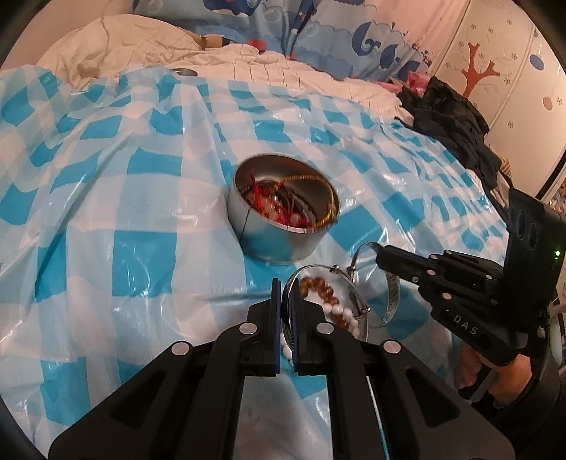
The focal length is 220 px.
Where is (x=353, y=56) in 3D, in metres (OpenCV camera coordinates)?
(0.351, -0.847, 0.761)

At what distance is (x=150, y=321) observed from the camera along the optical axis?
127 mm

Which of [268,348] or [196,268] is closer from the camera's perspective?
[268,348]

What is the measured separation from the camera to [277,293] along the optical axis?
10.7 centimetres

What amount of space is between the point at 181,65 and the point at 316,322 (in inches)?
29.26

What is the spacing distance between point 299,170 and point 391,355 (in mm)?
196

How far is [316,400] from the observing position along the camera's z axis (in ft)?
0.388

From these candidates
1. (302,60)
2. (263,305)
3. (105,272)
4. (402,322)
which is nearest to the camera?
(263,305)

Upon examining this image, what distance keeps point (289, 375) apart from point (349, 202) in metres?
0.195

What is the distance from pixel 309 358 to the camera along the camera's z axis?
0.218ft

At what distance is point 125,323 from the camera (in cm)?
11.7

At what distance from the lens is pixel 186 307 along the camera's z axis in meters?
0.142

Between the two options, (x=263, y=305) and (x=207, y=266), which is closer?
(x=263, y=305)

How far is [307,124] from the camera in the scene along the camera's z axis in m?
0.382

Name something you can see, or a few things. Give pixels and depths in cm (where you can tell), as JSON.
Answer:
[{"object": "silver bangle", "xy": [313, 266]}, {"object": "blue-checked plastic sheet", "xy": [105, 212], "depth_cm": 14.3}, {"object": "small round lid", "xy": [184, 72]}, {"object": "round metal tin", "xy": [283, 243], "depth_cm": 17.0}, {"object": "white bead bracelet", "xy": [339, 311]}, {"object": "brown bead bracelet", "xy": [318, 287]}]

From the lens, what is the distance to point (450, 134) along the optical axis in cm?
63.0

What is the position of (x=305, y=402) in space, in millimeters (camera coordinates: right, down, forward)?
(17, 118, 116)

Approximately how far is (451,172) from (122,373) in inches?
35.06
